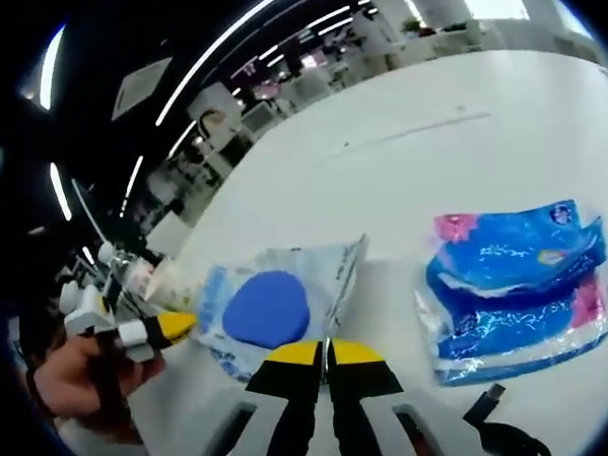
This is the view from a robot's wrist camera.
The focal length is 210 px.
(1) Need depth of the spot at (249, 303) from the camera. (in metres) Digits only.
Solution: 0.199
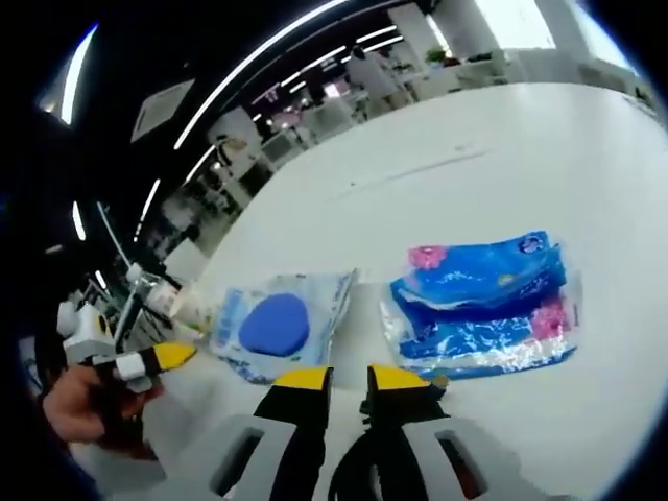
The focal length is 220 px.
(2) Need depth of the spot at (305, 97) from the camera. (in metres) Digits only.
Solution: 2.475
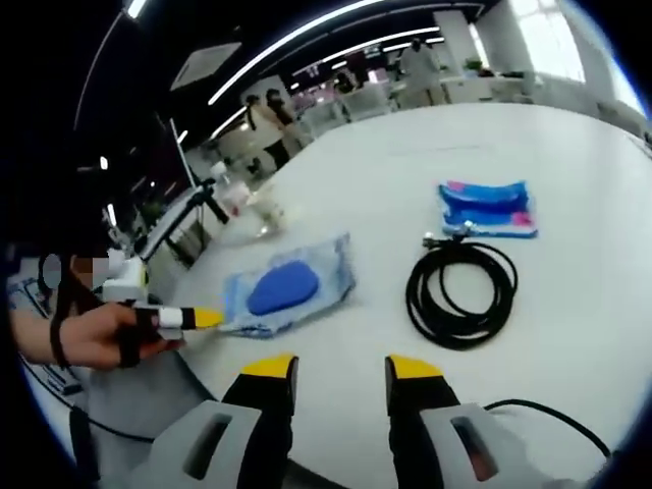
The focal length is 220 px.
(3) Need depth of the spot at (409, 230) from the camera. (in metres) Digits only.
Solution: 0.270
